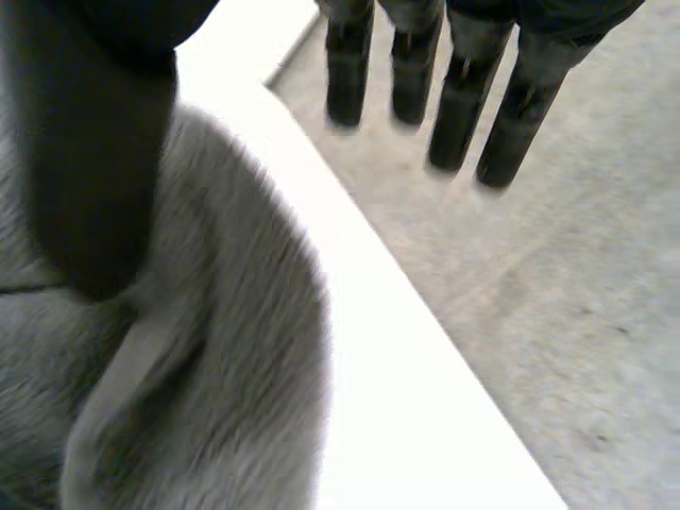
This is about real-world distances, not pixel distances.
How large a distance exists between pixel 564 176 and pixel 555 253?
0.093 meters

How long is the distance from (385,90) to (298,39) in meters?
0.235

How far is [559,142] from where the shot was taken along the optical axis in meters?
0.508

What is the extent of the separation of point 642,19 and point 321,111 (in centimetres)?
47.1

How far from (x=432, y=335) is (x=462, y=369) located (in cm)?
5.5

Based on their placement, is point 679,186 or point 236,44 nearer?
point 679,186

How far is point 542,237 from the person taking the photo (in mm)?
508

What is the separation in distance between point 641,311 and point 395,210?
0.331 m

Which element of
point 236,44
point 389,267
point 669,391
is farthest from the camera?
point 236,44

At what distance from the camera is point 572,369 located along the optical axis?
0.475 meters

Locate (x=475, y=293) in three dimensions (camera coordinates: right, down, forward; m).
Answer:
(0.183, 0.056, 0.551)

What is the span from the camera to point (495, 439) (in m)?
0.467

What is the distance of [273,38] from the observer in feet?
2.490

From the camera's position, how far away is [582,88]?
0.498 metres

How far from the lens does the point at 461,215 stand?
0.574 m

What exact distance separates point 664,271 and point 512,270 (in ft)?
0.501

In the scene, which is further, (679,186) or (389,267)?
(389,267)

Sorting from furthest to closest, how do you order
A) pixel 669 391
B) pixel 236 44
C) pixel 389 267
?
pixel 236 44, pixel 389 267, pixel 669 391

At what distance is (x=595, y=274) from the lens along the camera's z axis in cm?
47.1

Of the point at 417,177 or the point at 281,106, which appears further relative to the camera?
the point at 281,106

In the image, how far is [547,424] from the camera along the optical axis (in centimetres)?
48.2

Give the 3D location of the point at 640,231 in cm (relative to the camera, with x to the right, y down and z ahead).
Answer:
(32.9, -2.2, 45.0)

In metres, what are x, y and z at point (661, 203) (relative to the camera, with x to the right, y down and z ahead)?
(0.346, -0.051, 0.441)
